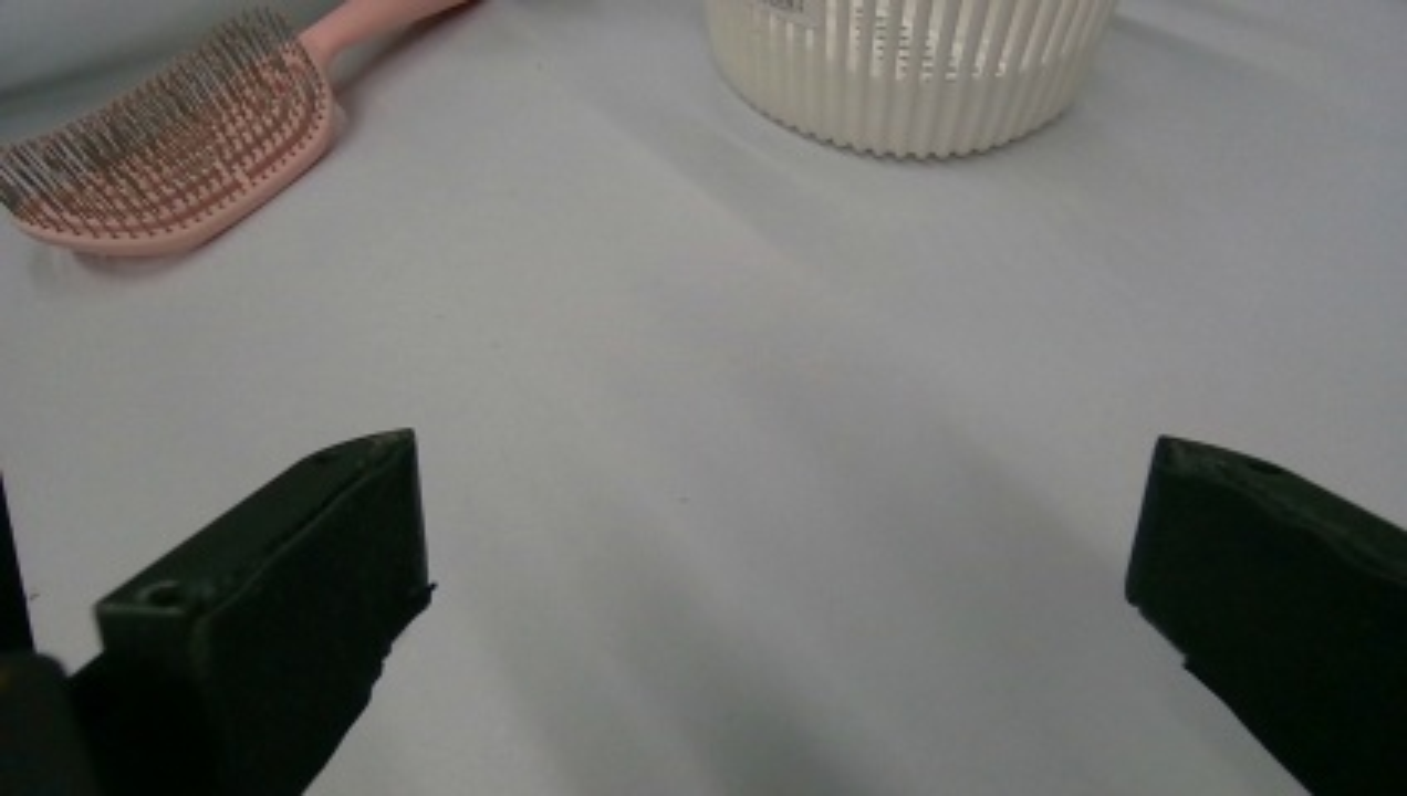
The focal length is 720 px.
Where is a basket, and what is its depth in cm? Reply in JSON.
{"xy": [910, 77], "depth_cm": 22.4}
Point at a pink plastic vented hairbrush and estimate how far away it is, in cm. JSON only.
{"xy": [137, 180], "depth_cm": 26.8}
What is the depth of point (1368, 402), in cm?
18.0
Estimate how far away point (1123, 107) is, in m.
0.26
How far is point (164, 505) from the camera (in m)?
0.19
